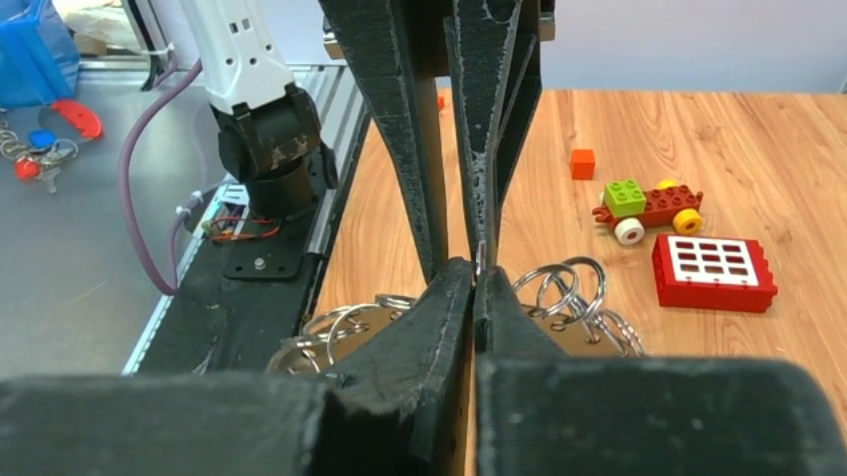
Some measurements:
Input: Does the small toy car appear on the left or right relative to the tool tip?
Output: right
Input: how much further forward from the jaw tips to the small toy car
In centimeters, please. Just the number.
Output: 28.1
